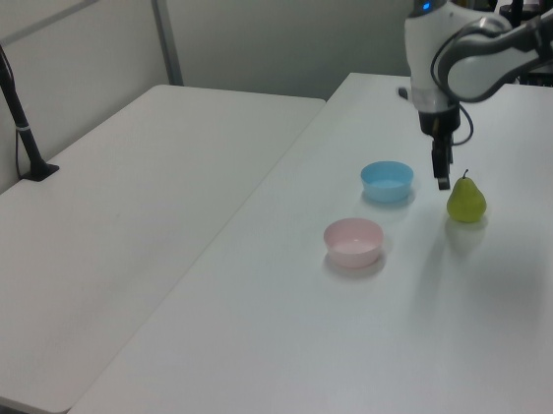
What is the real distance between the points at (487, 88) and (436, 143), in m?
0.208
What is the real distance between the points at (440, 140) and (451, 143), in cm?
3.2
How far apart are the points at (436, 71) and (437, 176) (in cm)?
19.9
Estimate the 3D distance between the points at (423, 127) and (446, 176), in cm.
10.2
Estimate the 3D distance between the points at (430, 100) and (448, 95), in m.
0.032
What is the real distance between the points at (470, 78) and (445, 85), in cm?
4.9
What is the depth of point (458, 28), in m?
0.992
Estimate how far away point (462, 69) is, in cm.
91.7
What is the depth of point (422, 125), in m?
1.125
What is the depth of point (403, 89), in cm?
112.8
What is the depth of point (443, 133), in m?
1.111
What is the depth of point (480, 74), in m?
0.913
